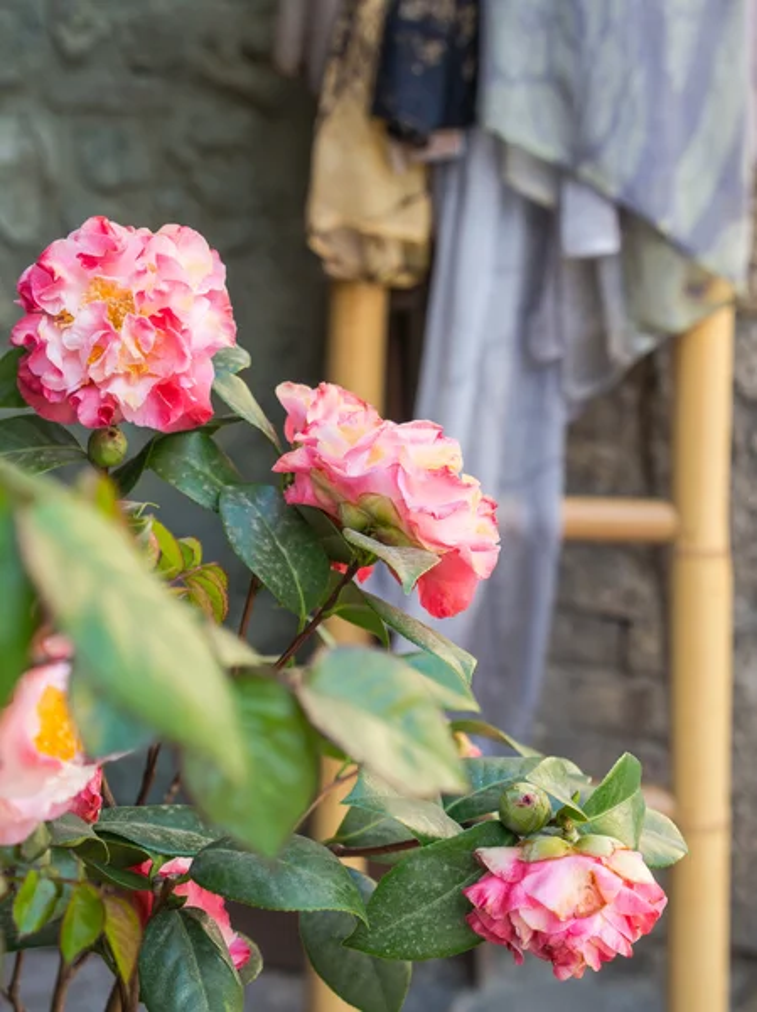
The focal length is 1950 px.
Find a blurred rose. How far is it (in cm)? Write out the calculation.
Pixel: (565, 906)
Endpoints: (469, 899), (663, 908)
Apparent size = sqrt((663 - 469)**2 + (908 - 899)**2) = 194 px
Actual size ~ 7.7 cm
Distance from the camera = focal length * actual size / apparent size = 1950 * 7.7 / 194 = 77.4 cm
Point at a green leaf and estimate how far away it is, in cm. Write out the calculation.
Pixel: (127, 628)
Endpoints: (32, 506), (238, 773)
Apparent size = sqrt((238 - 32)**2 + (773 - 506)**2) = 337 px
Actual size ~ 9.3 cm
Distance from the camera = focal length * actual size / apparent size = 1950 * 9.3 / 337 = 53.8 cm
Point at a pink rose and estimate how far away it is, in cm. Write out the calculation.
Pixel: (391, 488)
Endpoints: (277, 388), (491, 572)
Apparent size = sqrt((491 - 277)**2 + (572 - 388)**2) = 282 px
Actual size ~ 11.4 cm
Distance from the camera = focal length * actual size / apparent size = 1950 * 11.4 / 282 = 78.8 cm
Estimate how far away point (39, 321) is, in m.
0.822
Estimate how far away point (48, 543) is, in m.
0.542
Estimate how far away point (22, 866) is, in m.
0.677
